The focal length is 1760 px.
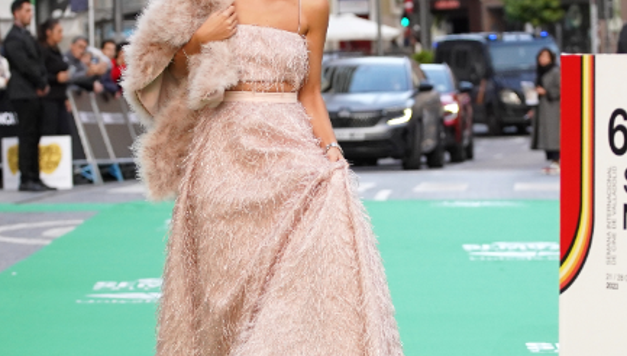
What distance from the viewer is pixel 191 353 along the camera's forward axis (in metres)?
5.75

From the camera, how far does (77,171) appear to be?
2199 centimetres

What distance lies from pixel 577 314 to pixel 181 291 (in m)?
2.00

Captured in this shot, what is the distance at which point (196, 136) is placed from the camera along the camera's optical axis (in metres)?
5.82

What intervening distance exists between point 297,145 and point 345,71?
20309 mm

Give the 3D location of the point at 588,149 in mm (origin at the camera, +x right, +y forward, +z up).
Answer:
(640, 4070, 66)

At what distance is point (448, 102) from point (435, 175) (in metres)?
4.92

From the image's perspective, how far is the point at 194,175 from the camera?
5805 millimetres

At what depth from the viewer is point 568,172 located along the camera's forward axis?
4140 mm

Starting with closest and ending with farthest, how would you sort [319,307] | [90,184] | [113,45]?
[319,307] → [90,184] → [113,45]

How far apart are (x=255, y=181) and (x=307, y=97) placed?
0.40 m

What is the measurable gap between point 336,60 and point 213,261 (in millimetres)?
21401

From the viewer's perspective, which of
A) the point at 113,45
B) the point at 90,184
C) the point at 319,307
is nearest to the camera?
the point at 319,307

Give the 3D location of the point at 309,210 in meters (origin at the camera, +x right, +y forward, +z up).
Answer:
(-0.01, 5.62, -0.10)

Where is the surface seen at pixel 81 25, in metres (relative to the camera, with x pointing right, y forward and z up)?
(-4.47, 34.12, 2.95)

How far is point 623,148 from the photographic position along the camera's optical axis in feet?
13.1

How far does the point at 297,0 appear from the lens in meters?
5.79

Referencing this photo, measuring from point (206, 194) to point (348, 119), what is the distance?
755 inches

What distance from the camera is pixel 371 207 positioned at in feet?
57.7

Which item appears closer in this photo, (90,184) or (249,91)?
(249,91)

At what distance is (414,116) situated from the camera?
24.6 m

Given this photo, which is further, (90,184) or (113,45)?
(113,45)
